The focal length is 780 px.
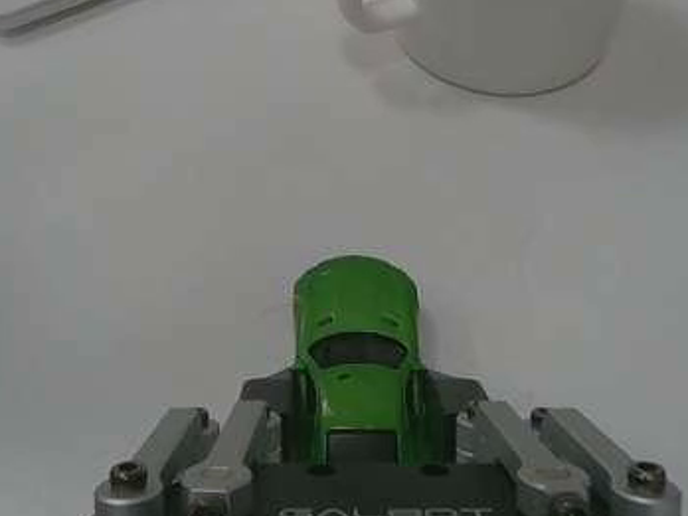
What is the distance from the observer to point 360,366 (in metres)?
0.200

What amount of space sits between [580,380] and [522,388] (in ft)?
0.059

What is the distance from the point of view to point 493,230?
0.268 metres

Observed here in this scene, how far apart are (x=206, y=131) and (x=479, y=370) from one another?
134 mm

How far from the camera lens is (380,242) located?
0.865 feet

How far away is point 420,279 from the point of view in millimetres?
256

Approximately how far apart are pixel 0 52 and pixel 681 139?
27.2 centimetres

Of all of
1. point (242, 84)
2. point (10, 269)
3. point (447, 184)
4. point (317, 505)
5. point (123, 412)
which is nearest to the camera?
point (317, 505)

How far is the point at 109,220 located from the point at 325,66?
0.108 meters

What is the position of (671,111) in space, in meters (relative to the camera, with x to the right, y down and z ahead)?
(0.127, -0.057, 0.302)

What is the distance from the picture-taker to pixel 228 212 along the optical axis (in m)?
0.269

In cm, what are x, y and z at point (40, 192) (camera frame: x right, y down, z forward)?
(-10.8, -2.3, 27.1)

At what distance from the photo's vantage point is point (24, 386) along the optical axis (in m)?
0.231

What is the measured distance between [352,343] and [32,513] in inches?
3.90

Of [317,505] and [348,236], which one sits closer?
[317,505]

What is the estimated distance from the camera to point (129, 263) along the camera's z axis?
0.255 metres

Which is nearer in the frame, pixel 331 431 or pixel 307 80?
pixel 331 431

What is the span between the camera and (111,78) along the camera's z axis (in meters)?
0.303

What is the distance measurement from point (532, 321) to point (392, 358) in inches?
2.51

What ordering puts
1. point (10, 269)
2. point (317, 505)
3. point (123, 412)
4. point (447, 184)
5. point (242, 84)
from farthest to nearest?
point (242, 84) > point (447, 184) > point (10, 269) > point (123, 412) > point (317, 505)

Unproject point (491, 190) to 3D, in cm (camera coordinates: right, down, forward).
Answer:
(5.2, -2.4, 27.7)

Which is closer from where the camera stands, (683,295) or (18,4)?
(683,295)

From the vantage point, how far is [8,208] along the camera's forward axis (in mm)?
266
